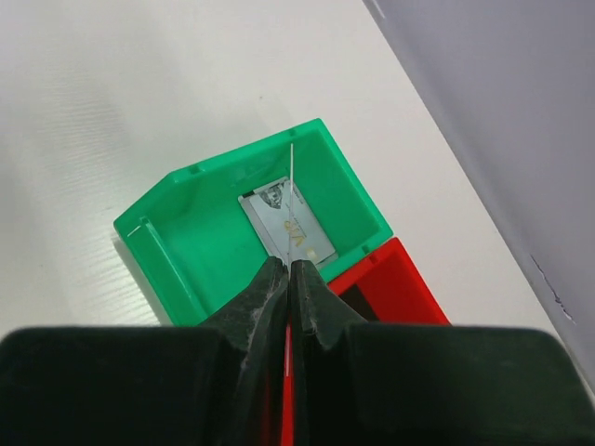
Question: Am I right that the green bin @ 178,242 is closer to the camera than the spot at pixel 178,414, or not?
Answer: no

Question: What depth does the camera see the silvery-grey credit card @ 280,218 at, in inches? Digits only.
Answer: 14

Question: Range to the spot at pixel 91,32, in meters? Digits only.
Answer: 0.34

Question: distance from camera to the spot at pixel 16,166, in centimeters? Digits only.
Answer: 28

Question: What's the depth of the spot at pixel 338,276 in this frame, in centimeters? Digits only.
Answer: 27

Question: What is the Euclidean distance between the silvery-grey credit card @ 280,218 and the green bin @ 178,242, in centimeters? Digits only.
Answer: 10

